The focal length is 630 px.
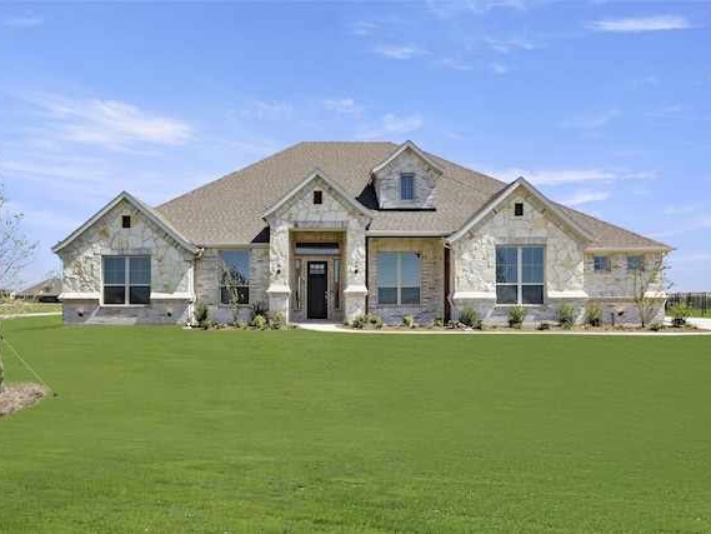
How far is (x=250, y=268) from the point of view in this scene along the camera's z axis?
94.5 ft

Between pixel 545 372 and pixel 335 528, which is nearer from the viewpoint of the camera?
pixel 335 528

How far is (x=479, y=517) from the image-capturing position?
24.2ft

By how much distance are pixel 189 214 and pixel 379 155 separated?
1074 cm

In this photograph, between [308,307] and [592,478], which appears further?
[308,307]

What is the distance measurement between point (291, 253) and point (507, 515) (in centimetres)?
2229

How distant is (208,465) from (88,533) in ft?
7.78

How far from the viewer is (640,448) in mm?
10720

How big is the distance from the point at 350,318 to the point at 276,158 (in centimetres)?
1214

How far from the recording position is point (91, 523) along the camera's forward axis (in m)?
7.10

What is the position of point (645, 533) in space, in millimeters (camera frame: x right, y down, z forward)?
(3283, 3014, 7123)

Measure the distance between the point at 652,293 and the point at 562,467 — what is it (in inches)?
938

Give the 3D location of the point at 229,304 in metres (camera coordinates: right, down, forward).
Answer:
(-5.72, 1.70, 28.75)

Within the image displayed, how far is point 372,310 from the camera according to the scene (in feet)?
92.7

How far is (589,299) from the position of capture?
29.8 m

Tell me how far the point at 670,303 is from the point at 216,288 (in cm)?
3116

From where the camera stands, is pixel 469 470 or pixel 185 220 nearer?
pixel 469 470

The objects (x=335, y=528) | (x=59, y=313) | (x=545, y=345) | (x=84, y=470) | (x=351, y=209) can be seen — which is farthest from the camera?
(x=59, y=313)

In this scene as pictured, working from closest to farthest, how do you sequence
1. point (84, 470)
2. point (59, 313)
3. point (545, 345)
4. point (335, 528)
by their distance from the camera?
point (335, 528) < point (84, 470) < point (545, 345) < point (59, 313)

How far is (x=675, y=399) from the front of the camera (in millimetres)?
14826

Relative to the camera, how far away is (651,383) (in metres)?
16.5

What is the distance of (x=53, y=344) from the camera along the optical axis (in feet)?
71.4

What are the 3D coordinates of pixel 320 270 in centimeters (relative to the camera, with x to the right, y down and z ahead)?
(-162, 17, 2934)
